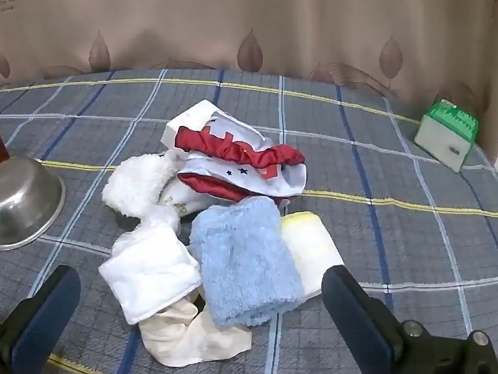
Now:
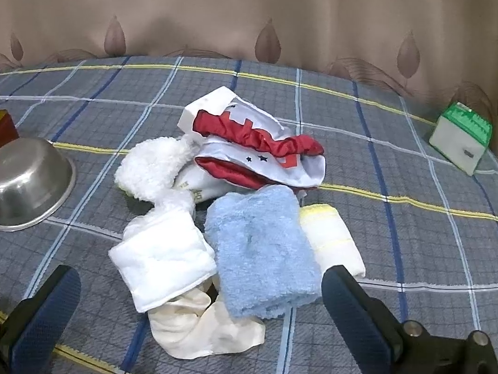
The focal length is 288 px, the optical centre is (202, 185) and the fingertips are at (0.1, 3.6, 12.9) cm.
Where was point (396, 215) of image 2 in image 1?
[381, 218]
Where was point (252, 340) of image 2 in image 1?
[239, 347]
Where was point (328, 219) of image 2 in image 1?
[309, 227]
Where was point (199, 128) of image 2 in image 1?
[181, 144]
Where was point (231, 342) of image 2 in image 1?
[219, 350]
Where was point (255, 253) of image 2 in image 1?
[236, 264]
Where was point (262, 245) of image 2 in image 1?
[243, 257]
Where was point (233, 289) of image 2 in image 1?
[216, 299]
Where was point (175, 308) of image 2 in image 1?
[164, 319]
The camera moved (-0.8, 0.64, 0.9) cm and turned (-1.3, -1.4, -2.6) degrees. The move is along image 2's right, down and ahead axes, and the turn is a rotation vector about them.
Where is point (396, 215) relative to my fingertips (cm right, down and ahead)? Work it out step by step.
Same point in image 1: (381, 218)
Lens distortion: too large to triangulate
Depth ≈ 25.9 cm
Right of the camera ≈ 21.1 cm
Down from the camera ≈ 3.3 cm
From the fingertips = (right, down, depth) - fingertips = (21.1, 3.3, 25.9) - (0.1, 3.6, 12.9) = (21.0, -0.3, 13.0) cm
Would the fingertips close on that exact spot? no
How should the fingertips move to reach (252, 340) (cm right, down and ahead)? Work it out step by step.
Same point in image 1: (239, 347)
Lens distortion: too large to triangulate
Depth ≈ 16.8 cm
Right of the camera ≈ 3.3 cm
Down from the camera ≈ 10.3 cm
From the fingertips = (right, down, depth) - fingertips = (3.3, 10.3, 16.8) - (0.1, 3.6, 12.9) = (3.2, 6.7, 3.9) cm
Would the fingertips close on that exact spot? no
